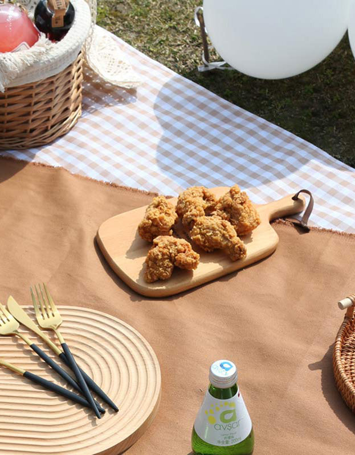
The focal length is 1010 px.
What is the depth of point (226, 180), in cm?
159.5
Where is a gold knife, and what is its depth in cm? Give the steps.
Location: (55, 348)
Endpoints: (7, 301), (118, 410)
Size in pixels = √((118 − 7)² + (410 − 301)²) = 156 px
Physical size ≈ 19.4 cm
Distance = focal length × physical size / size in pixels = 1010 × 19.4 / 156 = 125.6 cm
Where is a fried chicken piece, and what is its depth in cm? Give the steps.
Location: (217, 236)
Endpoints: (194, 224), (246, 252)
Size in pixels = √((246 − 194)² + (252 − 224)²) = 59 px
Physical size ≈ 8.0 cm
Distance = focal length × physical size / size in pixels = 1010 × 8.0 / 59 = 136.9 cm
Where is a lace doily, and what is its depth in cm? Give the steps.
Location: (110, 61)
Endpoints: (92, 35), (131, 88)
Size in pixels = √((131 − 92)² + (88 − 35)²) = 66 px
Physical size ≈ 11.7 cm
Distance = focal length × physical size / size in pixels = 1010 × 11.7 / 66 = 179.0 cm
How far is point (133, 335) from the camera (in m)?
1.260
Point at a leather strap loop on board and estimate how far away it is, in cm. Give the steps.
Location: (306, 211)
Endpoints: (301, 227), (306, 189)
Size in pixels = √((306 − 301)² + (227 − 189)²) = 38 px
Physical size ≈ 5.5 cm
Distance = focal length × physical size / size in pixels = 1010 × 5.5 / 38 = 146.2 cm
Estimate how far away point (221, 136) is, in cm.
168.9
